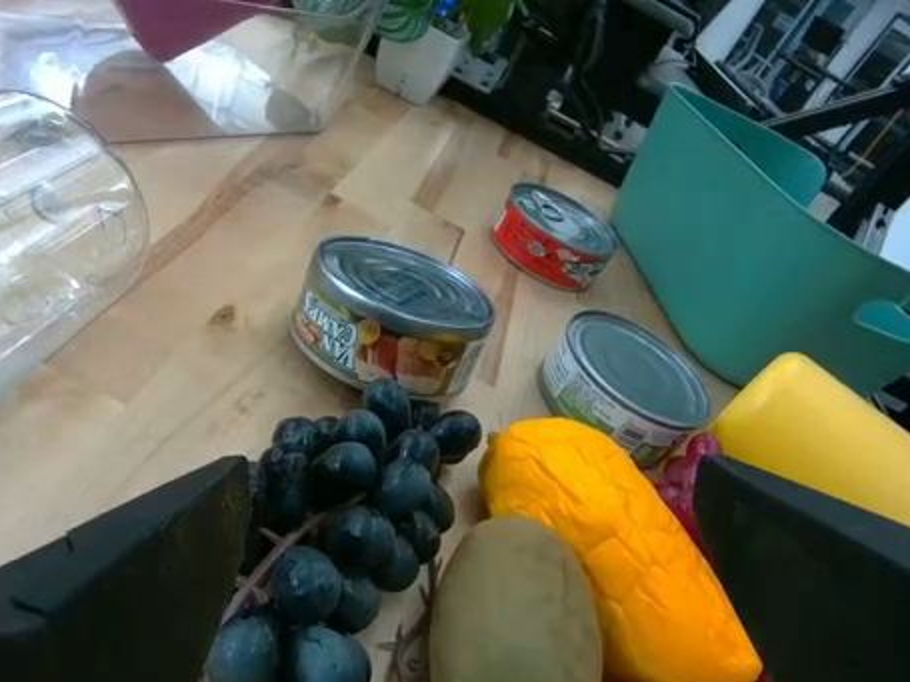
### Scanning the photo from the right edge inward, does the brown kiwi-like fruit located at (519, 613) show up earlier than the dark grapes located at (345, 525)?
Yes

### If the brown kiwi-like fruit located at (519, 613) tows the dark grapes located at (345, 525) behind it, which way is the pair heading in the image, left or right?
Right

